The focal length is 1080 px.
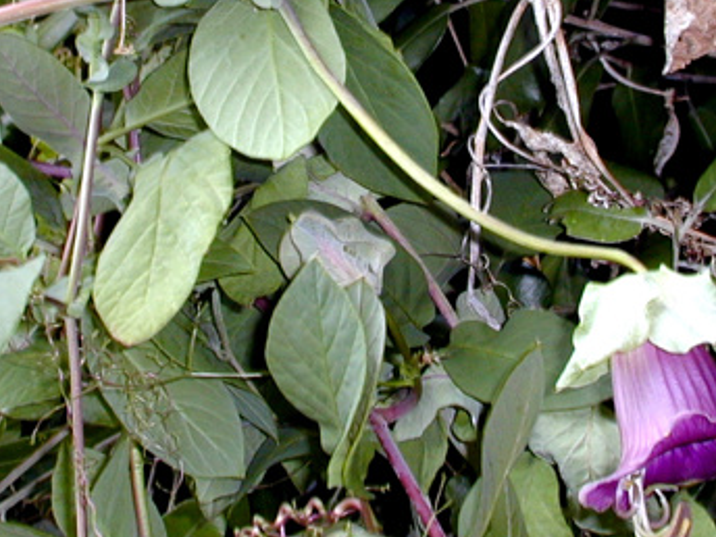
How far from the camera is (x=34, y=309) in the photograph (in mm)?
481

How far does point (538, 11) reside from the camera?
440 millimetres

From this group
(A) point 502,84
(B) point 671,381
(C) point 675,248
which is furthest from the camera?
(A) point 502,84

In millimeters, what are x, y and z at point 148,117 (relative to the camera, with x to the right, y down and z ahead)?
(-92, -67, 473)

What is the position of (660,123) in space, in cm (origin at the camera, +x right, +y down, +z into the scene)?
(17, -8, 61)

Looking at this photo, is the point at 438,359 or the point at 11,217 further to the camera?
the point at 438,359

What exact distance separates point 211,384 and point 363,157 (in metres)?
0.14

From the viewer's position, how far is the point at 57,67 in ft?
1.43

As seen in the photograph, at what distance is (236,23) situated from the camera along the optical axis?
0.44 meters

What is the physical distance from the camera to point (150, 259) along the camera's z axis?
15.9 inches

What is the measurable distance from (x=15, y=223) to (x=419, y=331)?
0.21 metres

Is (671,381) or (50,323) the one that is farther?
(50,323)

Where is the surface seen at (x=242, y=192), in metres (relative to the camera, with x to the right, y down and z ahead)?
(-0.06, -0.04, 0.54)

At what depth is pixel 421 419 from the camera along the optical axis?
50 centimetres

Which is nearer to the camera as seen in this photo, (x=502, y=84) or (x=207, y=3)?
(x=207, y=3)

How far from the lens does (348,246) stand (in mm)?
487

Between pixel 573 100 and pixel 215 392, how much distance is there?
218mm

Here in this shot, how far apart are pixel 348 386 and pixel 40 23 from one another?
0.77ft

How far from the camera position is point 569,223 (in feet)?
1.59

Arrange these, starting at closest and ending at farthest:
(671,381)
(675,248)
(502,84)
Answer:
1. (671,381)
2. (675,248)
3. (502,84)

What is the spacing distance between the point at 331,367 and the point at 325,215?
9 cm

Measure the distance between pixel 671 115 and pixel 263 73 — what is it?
0.89 feet

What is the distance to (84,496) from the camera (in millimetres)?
469
